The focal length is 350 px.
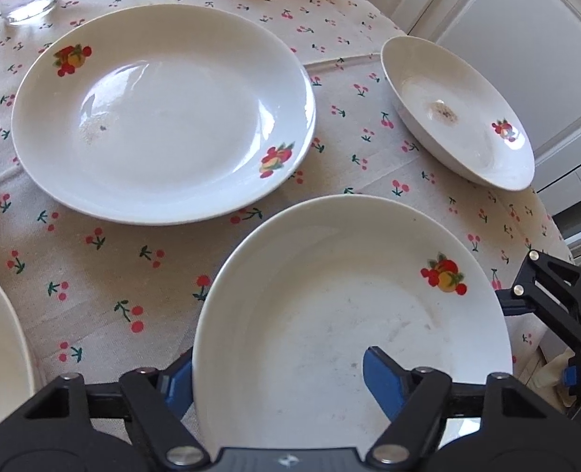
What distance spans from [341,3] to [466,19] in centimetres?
62.6

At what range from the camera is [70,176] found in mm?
161

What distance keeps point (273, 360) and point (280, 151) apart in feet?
0.37

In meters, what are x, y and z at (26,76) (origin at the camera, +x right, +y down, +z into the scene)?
(-0.156, -0.100, 0.148)

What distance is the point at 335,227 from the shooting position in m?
0.17

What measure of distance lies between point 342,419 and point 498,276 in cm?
18.2

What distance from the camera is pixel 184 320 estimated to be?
16.3cm

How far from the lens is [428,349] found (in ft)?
0.58

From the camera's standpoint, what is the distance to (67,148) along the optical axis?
0.571 feet

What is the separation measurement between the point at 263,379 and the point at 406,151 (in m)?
0.20

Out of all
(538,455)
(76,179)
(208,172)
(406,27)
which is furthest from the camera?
(406,27)

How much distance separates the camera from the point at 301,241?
162mm

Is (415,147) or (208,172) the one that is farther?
(415,147)

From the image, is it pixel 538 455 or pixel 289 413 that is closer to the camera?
pixel 538 455

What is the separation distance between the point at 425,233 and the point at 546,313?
102 mm

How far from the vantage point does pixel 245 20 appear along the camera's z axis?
219mm

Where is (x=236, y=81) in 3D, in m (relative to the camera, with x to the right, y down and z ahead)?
(-0.038, -0.111, 0.231)

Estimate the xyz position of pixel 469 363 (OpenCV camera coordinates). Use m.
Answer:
(0.099, 0.068, 0.166)

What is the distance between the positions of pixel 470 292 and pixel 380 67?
0.23 m

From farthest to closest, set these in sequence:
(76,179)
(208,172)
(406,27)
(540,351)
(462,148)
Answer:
(406,27) → (462,148) → (540,351) → (208,172) → (76,179)

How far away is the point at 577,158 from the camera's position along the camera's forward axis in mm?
645

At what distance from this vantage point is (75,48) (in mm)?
178

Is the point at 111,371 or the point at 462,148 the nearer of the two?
the point at 111,371
